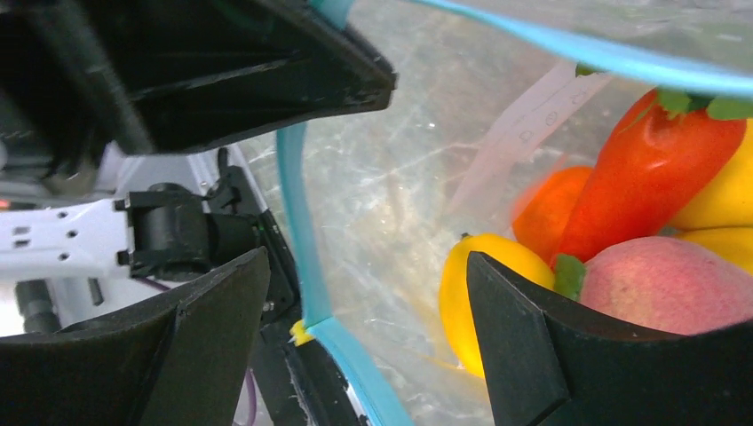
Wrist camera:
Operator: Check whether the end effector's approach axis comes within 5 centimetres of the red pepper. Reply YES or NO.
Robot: NO
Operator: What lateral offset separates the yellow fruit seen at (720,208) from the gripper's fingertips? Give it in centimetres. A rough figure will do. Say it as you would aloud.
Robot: right sixteen centimetres
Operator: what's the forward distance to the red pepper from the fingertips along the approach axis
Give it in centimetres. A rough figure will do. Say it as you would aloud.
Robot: three centimetres
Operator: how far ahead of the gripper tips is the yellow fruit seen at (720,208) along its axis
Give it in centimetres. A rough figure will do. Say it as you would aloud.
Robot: three centimetres
